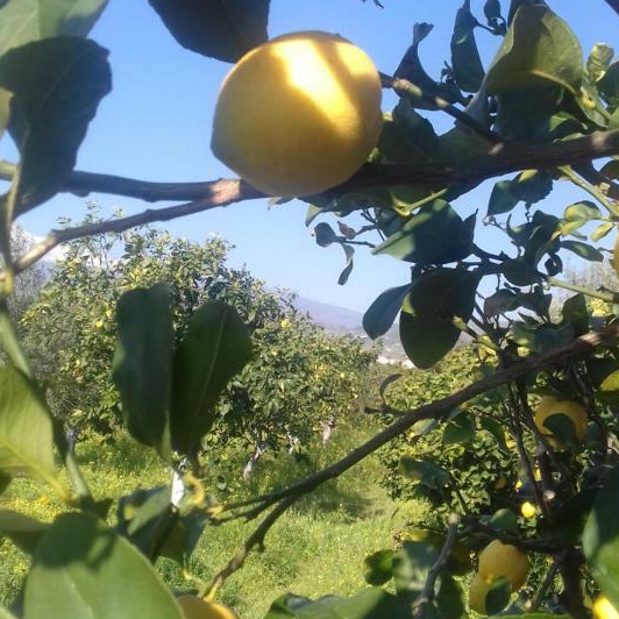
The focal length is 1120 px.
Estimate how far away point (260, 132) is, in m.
0.457
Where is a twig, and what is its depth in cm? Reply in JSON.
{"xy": [417, 415], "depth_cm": 59.5}
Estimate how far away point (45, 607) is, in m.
0.356
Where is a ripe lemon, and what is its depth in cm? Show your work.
Location: (298, 114)
Edge pixels: (226, 164), (372, 63)
Apparent span = sqrt((372 - 226)^2 + (164 - 63)^2) = 178 px
True span: about 7.3 cm
Depth = focal length * true span / apparent span = 1120 * 7.3 / 178 = 45.9 cm
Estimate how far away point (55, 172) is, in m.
0.387
